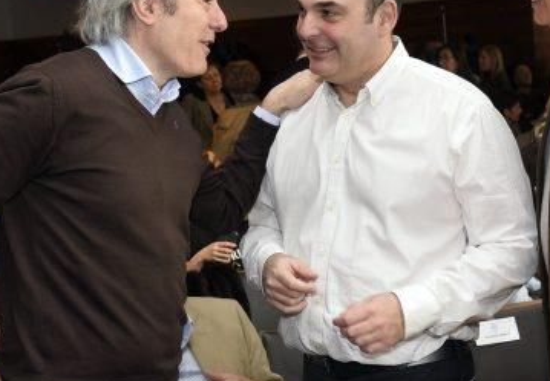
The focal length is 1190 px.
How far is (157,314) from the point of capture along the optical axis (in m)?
2.03

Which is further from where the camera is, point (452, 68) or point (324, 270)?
point (452, 68)

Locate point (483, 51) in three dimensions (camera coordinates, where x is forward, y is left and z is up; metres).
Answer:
(10.95, -1.93, 1.29)

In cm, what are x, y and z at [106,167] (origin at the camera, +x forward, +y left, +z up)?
(196, 28, 4)

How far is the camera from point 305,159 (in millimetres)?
2319

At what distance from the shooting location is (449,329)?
213cm

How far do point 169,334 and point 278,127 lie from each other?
1.84 feet

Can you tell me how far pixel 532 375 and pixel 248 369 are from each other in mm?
764

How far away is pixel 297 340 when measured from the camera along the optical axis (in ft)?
7.46

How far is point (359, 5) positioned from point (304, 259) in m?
0.49

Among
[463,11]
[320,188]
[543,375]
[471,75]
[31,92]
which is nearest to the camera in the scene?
[31,92]

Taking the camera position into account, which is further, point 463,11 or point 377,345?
point 463,11

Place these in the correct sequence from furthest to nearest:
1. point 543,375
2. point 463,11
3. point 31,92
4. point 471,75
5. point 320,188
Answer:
point 463,11, point 471,75, point 543,375, point 320,188, point 31,92

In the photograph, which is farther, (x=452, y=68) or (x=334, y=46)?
(x=452, y=68)

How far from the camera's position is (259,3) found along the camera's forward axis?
17.9m

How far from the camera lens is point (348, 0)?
2.18 metres

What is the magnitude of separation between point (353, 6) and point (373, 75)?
14cm

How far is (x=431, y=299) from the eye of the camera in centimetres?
206

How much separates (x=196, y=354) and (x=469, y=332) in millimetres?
693

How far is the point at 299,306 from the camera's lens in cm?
218

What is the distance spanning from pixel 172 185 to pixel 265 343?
109cm

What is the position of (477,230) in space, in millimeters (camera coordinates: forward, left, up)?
(2147, -365, -72)

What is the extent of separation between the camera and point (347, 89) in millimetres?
2290
